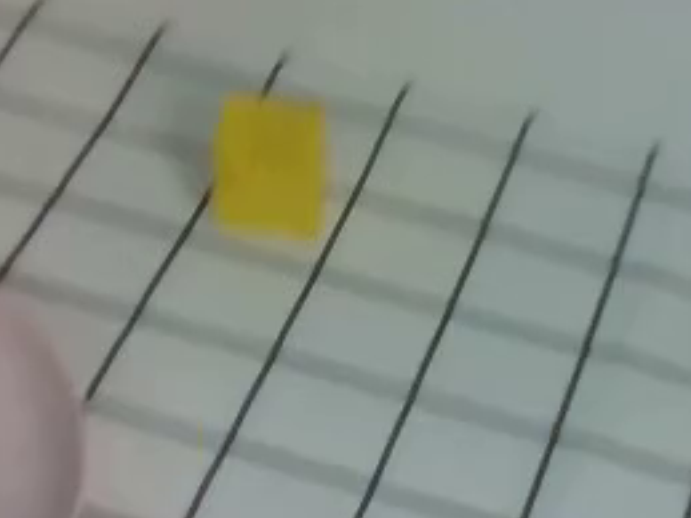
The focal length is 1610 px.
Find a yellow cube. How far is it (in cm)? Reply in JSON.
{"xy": [268, 148], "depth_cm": 60.0}
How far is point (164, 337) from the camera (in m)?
0.570
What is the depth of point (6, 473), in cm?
53.4
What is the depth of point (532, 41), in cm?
62.0
